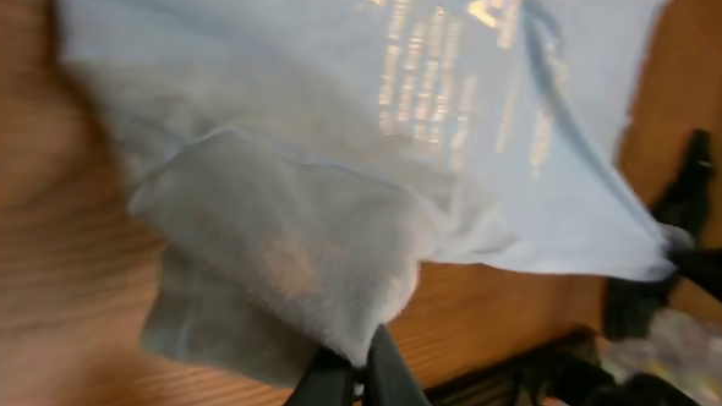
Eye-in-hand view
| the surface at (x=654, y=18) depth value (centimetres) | 54 |
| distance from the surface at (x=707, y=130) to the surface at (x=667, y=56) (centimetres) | 32 |
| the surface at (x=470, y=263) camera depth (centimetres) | 41 |
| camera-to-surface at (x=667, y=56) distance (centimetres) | 60 |
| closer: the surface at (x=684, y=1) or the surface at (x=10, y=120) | surface at (x=10, y=120) |
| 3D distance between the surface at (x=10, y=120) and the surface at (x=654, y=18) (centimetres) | 71 |
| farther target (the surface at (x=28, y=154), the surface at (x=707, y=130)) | surface at (x=707, y=130) |
